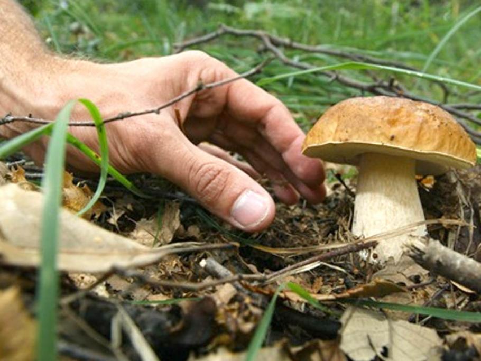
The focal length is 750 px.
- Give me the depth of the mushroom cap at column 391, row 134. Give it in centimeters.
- Its depth is about 40.7 centimeters.
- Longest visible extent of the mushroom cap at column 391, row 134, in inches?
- About 3.5 inches, I think.
